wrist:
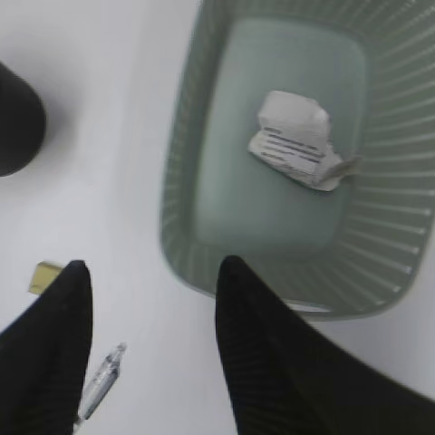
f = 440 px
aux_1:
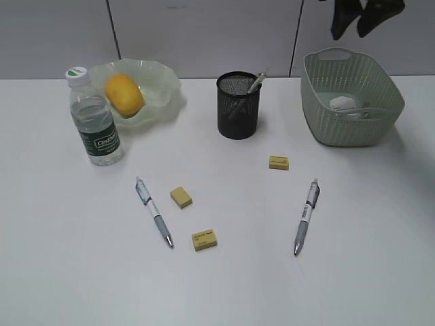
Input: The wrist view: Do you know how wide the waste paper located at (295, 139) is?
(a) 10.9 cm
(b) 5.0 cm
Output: (b) 5.0 cm
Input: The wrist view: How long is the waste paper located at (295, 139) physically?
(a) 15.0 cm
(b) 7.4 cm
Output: (b) 7.4 cm
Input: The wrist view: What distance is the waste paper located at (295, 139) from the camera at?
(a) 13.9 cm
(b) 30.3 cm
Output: (b) 30.3 cm
